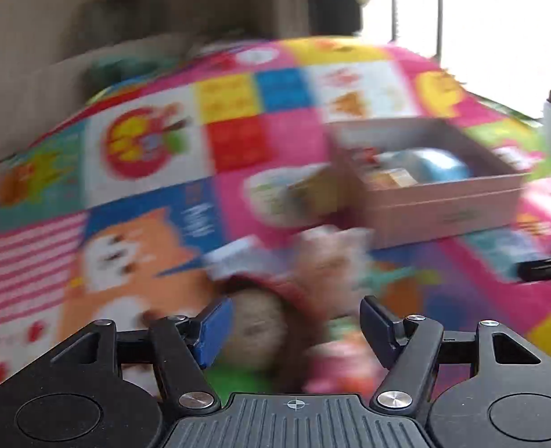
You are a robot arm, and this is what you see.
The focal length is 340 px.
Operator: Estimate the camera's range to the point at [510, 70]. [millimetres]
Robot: Around 1883 mm.
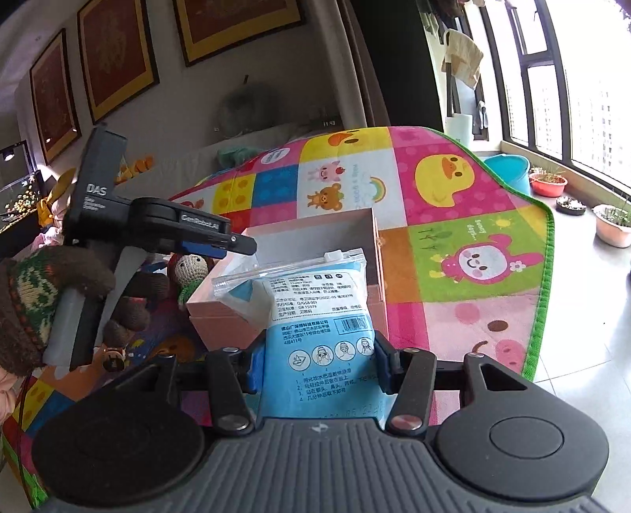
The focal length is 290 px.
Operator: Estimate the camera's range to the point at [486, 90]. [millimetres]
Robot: Around 2755 mm.
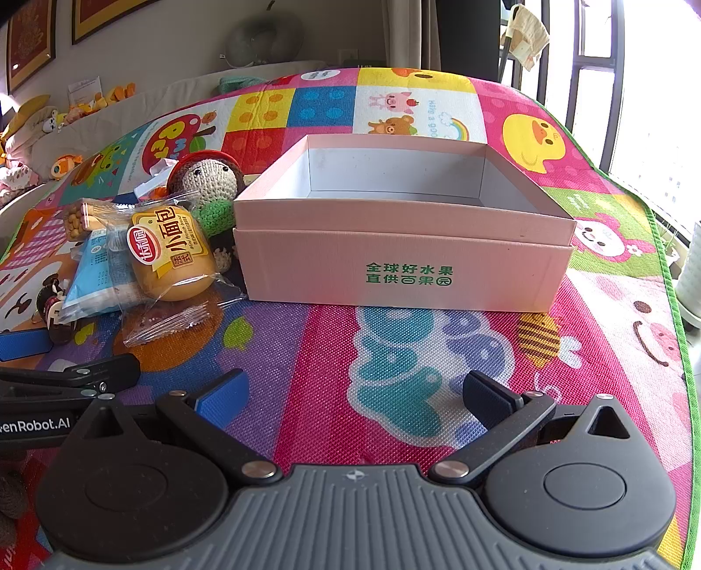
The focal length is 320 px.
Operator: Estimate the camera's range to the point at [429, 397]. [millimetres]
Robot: Around 149 mm.
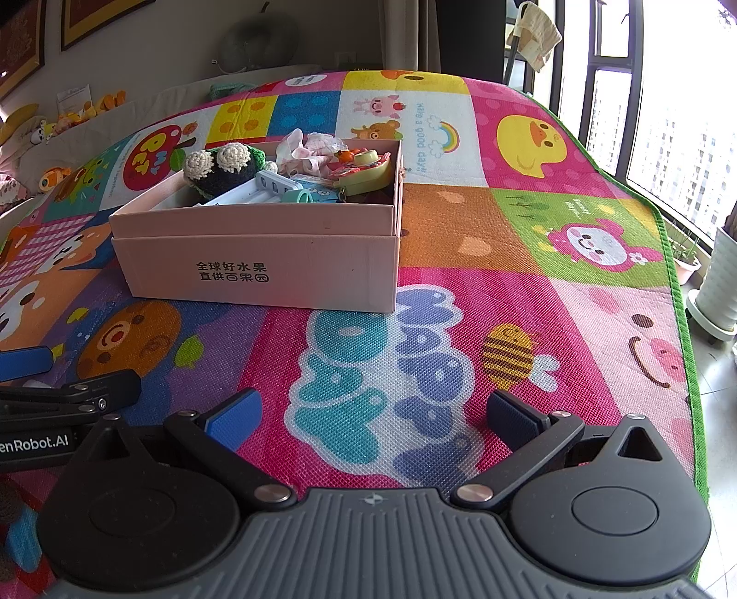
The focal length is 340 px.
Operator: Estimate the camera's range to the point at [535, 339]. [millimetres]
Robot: Around 189 mm.
